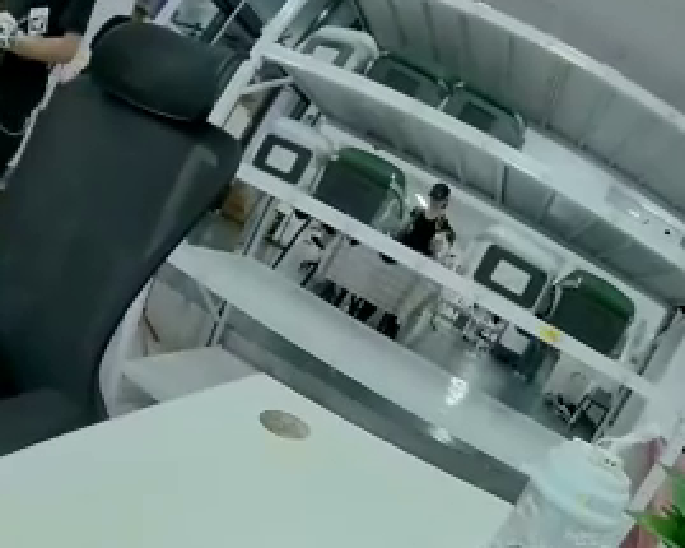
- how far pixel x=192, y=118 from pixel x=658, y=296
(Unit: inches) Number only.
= 69.6
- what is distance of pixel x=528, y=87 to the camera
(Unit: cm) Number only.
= 140.7
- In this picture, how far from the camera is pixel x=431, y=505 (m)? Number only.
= 0.362
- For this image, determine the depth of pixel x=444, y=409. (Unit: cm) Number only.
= 120.1
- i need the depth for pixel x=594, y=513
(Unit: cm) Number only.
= 21.4
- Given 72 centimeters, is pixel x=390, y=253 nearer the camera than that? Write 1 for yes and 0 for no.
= 0
